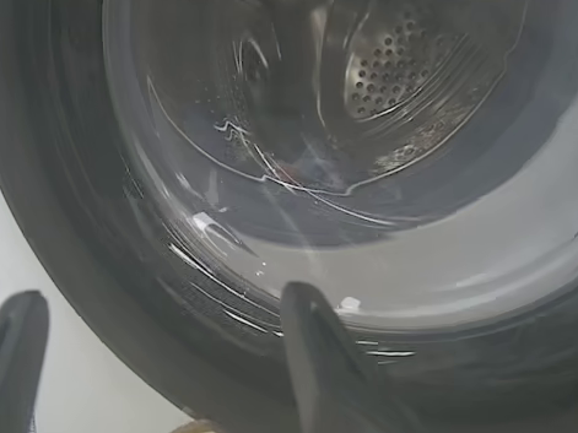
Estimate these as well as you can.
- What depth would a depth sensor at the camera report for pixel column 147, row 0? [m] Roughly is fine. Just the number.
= 0.40
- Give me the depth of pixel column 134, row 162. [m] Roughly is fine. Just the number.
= 0.43
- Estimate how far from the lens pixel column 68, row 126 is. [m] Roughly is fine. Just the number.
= 0.40
